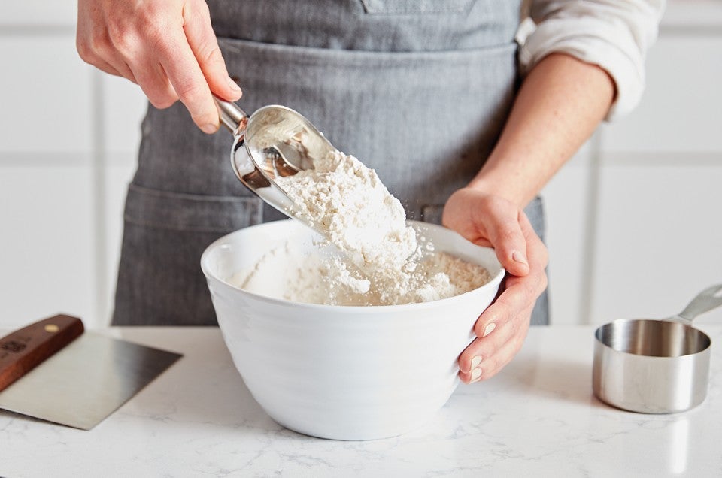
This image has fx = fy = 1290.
Does the stainless steel flour scoop @ <271, 150> fit in 4 inches of space side to side?
=> Yes.
Find the distance between the stainless steel flour scoop @ <271, 150> and the camera. Roughly is fine.
=> Around 37 inches.
Where along the depth axis is the white ceramic mixing bowl, counting from the camera? Roughly is fine.
=> Around 33 inches.
Estimate the distance between the camera and the bowl rim. Roughly is fine.
=> Around 32 inches.
How long is the bowl rim physically? Roughly is fine.
=> Around 8 inches.
